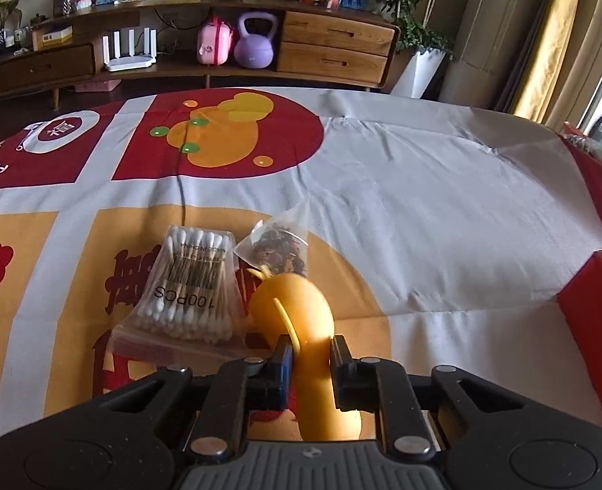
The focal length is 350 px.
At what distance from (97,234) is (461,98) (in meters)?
1.784

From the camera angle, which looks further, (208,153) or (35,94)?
(35,94)

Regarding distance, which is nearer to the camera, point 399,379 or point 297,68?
point 399,379

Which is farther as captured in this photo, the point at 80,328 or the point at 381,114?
the point at 381,114

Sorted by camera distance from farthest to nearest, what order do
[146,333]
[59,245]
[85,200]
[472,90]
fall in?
[472,90] > [85,200] > [59,245] > [146,333]

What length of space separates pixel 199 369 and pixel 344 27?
1.498m

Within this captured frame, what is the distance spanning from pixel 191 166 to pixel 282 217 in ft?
0.339

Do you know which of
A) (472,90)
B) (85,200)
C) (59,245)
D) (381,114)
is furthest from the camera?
(472,90)

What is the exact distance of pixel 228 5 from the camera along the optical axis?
3.862ft

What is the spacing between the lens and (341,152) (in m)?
0.353

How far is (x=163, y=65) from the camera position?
1.335 m

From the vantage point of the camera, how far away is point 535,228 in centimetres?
32.6

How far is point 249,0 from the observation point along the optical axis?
49.25 inches

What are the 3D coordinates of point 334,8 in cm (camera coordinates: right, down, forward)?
(14.3, -107.3, 130.4)

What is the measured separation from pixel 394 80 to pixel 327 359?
1.655m

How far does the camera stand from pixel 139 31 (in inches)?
49.40

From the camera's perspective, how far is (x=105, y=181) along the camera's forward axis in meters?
0.270

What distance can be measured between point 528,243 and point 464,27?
1.617m

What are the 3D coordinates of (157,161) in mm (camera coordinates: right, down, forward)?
(-133, -78, 297)

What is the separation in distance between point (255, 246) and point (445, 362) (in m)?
0.142

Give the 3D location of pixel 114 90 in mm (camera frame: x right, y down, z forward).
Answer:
(-921, -770, 1416)

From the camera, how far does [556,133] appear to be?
0.422m

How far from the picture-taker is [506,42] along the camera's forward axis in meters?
1.224
